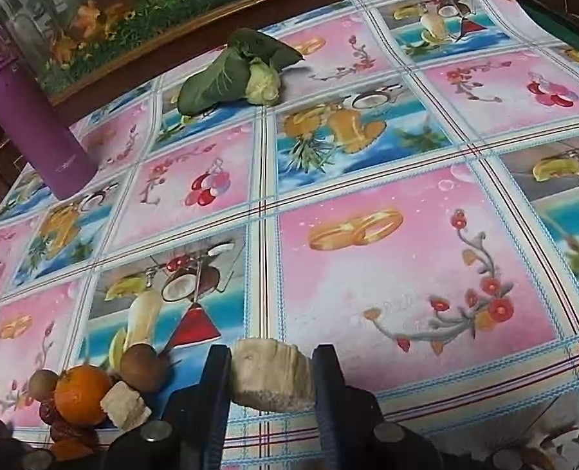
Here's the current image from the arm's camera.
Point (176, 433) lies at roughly 7.6 cm from the camera.
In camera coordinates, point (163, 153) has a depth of 39.0 cm.
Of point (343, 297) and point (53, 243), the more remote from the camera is point (53, 243).
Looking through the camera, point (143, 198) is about 33.8 cm away.
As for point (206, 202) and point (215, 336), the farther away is point (206, 202).
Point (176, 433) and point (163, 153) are 35.5 cm apart.
